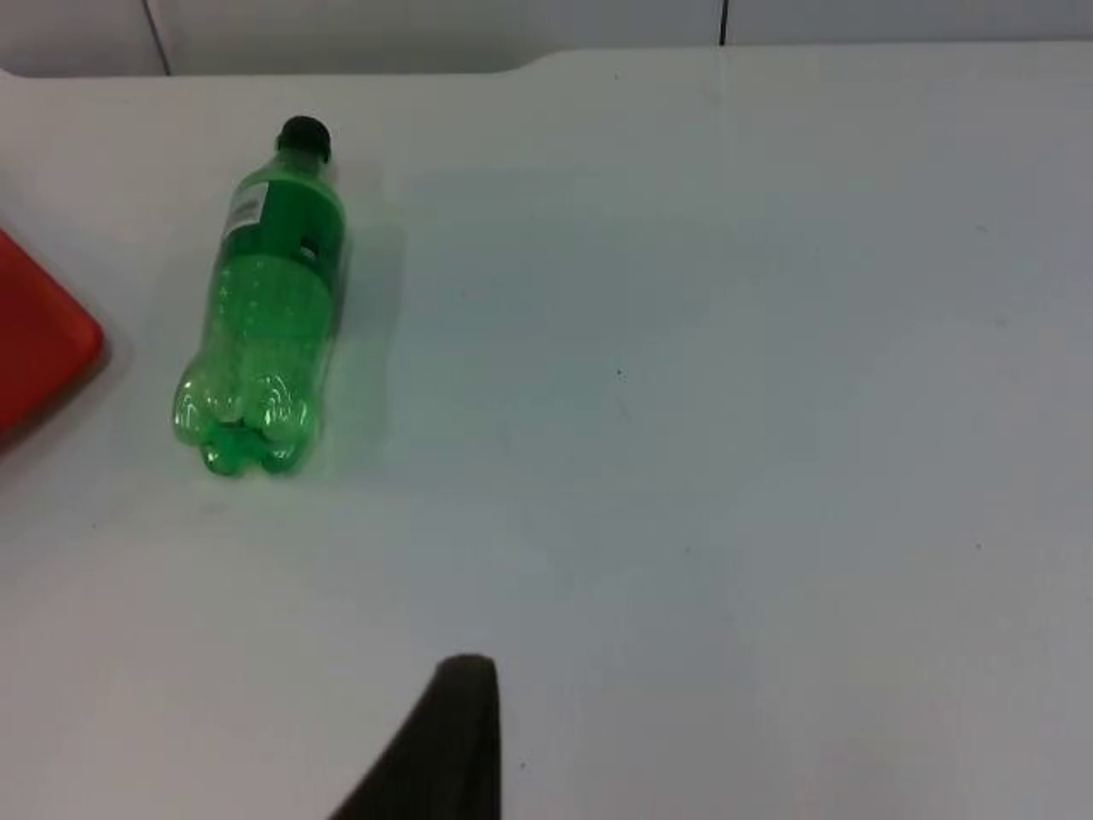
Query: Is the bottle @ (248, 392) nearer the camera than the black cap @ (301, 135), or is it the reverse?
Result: bottle
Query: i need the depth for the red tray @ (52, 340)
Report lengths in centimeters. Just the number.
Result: 55.0
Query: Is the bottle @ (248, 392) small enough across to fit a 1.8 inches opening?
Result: No
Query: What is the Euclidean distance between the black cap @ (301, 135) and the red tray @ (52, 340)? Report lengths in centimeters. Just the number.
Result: 17.7
